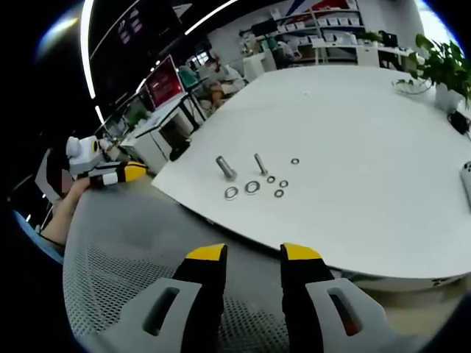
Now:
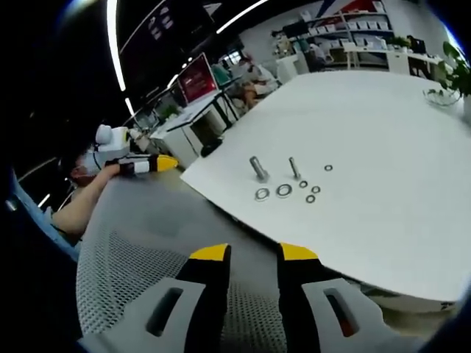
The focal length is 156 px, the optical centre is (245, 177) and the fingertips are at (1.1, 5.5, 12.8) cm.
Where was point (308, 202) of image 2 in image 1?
[276, 196]
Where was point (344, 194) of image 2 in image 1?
[313, 186]
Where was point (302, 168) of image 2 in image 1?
[268, 164]
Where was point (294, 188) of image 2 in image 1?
[262, 184]
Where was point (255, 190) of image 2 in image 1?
[224, 189]
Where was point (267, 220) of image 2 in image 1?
[238, 219]
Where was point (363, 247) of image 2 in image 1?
[338, 235]
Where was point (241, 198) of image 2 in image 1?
[211, 199]
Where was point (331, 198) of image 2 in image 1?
[300, 190]
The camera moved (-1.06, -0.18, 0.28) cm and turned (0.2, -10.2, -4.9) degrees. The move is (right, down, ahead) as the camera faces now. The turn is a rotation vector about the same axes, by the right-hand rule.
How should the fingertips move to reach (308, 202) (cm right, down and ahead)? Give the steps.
Same point in image 1: (276, 196)
Lens distortion: small
Corrected for the turn = (276, 196) rotated by (-0.2, 10.2, 4.9) degrees = (304, 202)
Shift in x = 304 − 308 = -4 px, too small to triangulate
Depth ≈ 28.7 cm
Right of the camera ≈ 12.3 cm
Down from the camera ≈ 4.9 cm
From the fingertips = (right, down, depth) − fingertips = (12.3, 4.9, 28.7) − (1.1, 5.5, 12.8) = (11.2, -0.6, 15.9) cm
Between the fingers? no
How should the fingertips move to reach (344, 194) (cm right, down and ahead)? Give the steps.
Same point in image 1: (313, 186)
Lens distortion: too large to triangulate
Depth ≈ 25.4 cm
Right of the camera ≈ 19.0 cm
Down from the camera ≈ 3.3 cm
From the fingertips = (right, down, depth) − fingertips = (19.0, 3.3, 25.4) − (1.1, 5.5, 12.8) = (17.9, -2.2, 12.6) cm
Between the fingers? no
